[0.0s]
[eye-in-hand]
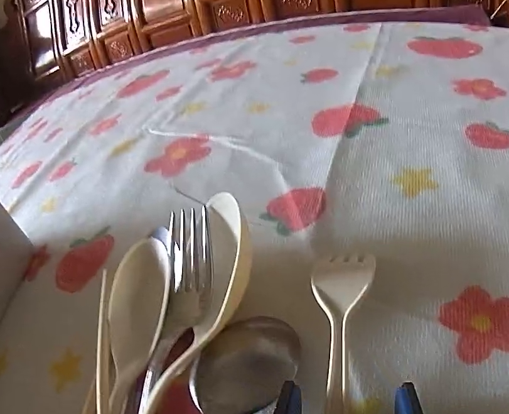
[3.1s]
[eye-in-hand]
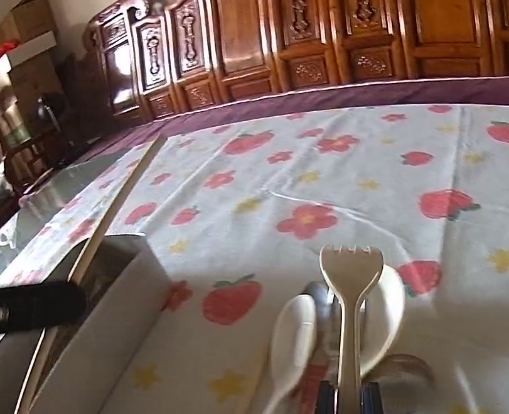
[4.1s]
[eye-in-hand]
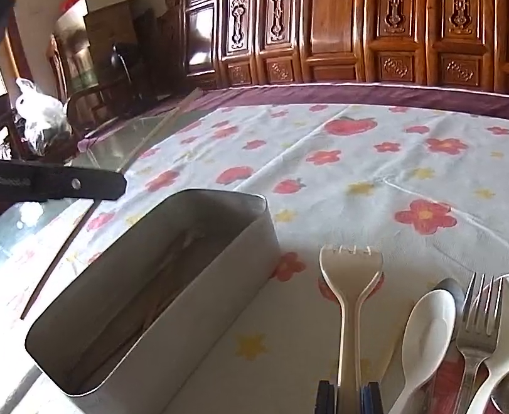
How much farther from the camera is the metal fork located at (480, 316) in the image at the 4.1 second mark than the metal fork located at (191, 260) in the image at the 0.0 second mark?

1.1 inches

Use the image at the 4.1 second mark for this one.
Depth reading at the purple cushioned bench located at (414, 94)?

Approximately 41.0 inches

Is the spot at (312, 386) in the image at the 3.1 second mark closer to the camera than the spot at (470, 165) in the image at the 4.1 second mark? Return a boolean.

True

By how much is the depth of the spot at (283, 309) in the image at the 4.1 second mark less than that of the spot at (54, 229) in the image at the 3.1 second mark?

14.4 inches

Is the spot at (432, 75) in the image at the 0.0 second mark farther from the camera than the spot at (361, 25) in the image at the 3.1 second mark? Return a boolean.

False

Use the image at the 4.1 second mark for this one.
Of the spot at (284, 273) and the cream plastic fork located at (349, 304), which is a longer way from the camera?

The spot at (284, 273)

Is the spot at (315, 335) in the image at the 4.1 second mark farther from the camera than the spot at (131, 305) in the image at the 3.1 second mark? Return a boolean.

False

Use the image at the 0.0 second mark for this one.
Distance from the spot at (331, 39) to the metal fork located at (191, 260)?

Approximately 14.4 inches

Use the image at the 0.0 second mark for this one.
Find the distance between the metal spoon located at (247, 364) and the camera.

Approximately 5.6 inches

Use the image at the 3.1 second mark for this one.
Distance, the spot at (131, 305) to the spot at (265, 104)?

Approximately 41.3 inches

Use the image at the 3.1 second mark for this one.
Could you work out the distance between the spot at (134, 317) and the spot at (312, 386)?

Approximately 6.2 inches

